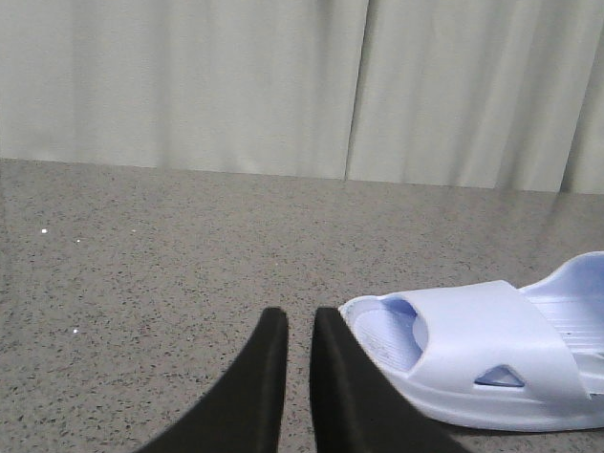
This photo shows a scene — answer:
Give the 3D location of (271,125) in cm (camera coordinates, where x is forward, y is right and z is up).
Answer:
(62.1, -4.0, 13.4)

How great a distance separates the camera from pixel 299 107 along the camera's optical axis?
62.2cm

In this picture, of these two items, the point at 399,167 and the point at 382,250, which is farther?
the point at 399,167

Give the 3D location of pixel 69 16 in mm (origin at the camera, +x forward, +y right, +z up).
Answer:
(497, -247, 223)

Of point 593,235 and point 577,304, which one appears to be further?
point 593,235

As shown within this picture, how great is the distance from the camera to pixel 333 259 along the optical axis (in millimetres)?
440

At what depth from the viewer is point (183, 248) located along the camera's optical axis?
0.418m

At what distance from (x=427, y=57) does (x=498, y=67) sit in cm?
10.4

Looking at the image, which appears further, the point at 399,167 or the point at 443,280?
the point at 399,167

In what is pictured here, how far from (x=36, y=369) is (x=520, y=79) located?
0.682 m

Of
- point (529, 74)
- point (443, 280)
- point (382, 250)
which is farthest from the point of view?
point (529, 74)

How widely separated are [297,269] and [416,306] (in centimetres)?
13.9

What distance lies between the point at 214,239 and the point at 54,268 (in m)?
0.134

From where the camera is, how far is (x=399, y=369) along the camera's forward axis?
0.266 meters

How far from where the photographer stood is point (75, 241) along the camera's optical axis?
40.1 cm

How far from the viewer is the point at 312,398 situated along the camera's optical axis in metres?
0.112

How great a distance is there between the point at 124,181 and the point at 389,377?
0.402m

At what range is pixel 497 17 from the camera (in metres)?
0.649

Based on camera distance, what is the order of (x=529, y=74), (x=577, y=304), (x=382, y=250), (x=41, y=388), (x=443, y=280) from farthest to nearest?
(x=529, y=74), (x=382, y=250), (x=443, y=280), (x=577, y=304), (x=41, y=388)

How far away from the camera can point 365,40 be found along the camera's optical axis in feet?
2.006

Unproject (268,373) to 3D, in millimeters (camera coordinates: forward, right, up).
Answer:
(83, -6, -25)

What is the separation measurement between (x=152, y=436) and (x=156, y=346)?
6.8 centimetres

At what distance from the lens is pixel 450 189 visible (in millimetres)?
702
